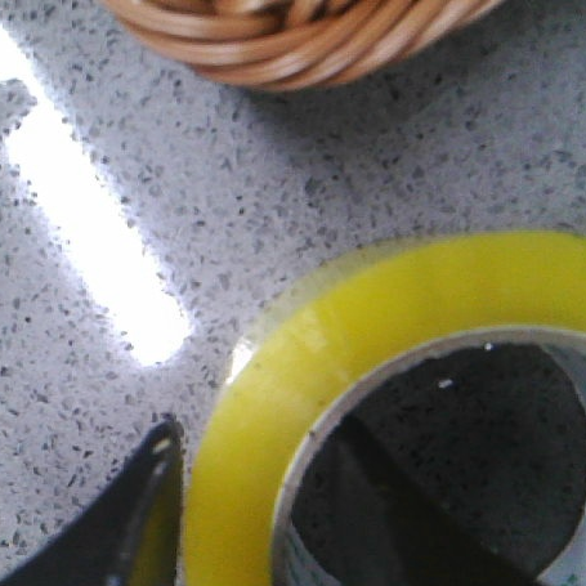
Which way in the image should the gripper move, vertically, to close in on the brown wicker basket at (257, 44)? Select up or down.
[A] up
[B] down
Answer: A
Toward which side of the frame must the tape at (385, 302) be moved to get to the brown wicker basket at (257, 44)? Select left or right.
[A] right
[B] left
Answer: B
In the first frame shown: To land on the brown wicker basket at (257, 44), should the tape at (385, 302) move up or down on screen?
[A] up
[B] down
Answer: A
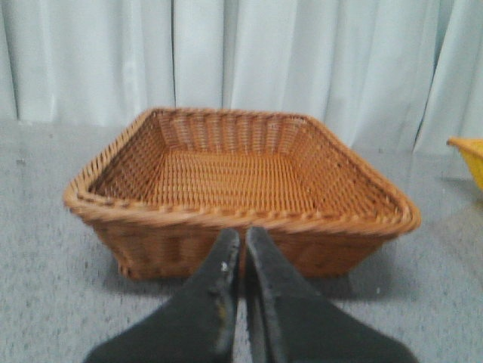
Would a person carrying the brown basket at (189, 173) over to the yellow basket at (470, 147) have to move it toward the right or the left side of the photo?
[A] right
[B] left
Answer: A
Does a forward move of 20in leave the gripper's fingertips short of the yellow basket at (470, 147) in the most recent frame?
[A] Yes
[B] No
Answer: B
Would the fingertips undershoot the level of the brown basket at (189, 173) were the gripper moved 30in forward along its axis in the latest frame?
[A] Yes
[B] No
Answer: B
